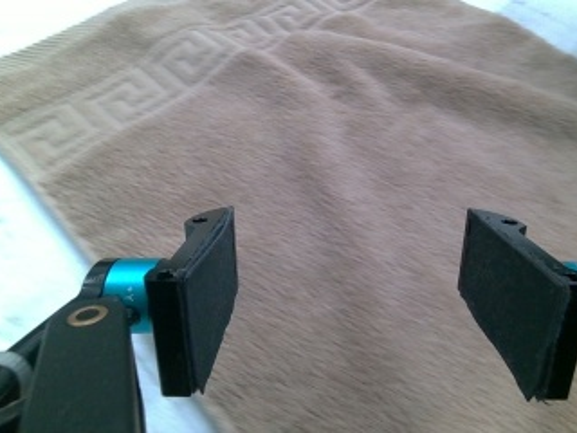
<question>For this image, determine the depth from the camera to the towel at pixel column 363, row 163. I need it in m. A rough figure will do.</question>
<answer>roughly 0.22 m</answer>
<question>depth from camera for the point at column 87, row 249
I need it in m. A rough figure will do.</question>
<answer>roughly 0.18 m</answer>
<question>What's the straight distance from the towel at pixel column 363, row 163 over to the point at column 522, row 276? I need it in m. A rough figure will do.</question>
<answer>roughly 0.15 m</answer>
